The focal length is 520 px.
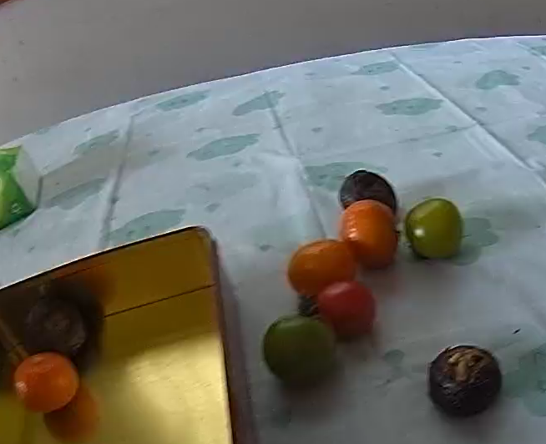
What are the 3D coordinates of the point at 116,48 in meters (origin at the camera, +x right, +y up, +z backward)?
(-0.290, 0.324, -0.881)

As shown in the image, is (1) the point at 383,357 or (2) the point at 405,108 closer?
(1) the point at 383,357

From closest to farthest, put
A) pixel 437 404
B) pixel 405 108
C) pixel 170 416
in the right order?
1. pixel 437 404
2. pixel 170 416
3. pixel 405 108

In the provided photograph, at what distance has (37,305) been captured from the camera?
301 millimetres

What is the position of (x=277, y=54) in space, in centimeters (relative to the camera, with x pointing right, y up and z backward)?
(0.2, 30.7, -90.8)

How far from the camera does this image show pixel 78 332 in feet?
0.994

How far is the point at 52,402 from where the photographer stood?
0.259 metres

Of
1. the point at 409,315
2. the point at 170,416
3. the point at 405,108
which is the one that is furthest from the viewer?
the point at 405,108

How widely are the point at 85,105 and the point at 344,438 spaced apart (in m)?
0.877

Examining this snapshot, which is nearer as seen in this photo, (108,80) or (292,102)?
(292,102)

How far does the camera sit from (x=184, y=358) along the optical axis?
284 mm

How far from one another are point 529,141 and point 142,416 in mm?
371

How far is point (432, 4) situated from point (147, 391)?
0.855m

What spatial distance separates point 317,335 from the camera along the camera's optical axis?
9.43 inches

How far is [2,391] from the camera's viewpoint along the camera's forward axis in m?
0.292

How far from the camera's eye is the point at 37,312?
29.9cm

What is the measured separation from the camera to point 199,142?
529 millimetres

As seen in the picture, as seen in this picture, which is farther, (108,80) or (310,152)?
(108,80)

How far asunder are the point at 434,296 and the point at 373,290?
3.6 cm

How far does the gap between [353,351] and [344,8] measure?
2.505ft

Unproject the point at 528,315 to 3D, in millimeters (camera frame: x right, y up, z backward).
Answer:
(138, -48, -251)

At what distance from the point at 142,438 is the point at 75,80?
0.822m

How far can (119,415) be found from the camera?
0.260 meters
